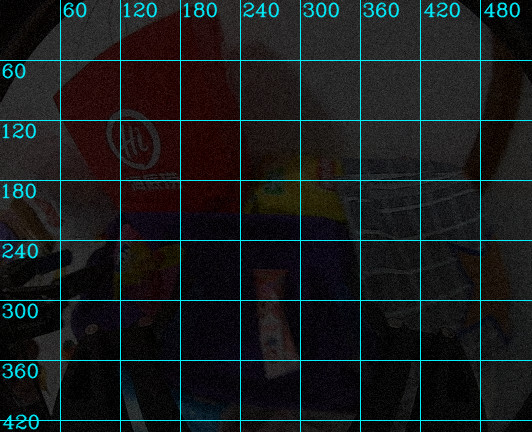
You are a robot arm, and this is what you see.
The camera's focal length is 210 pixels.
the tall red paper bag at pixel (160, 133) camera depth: 7 inches
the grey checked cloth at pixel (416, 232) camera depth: 8 inches
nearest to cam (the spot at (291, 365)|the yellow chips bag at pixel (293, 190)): The spot at (291, 365)
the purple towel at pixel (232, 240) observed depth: 10 inches
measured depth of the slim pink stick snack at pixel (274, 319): 7 inches
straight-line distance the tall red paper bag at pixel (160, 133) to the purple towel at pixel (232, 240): 6 inches
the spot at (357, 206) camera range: 8 inches
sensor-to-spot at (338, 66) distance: 8 inches
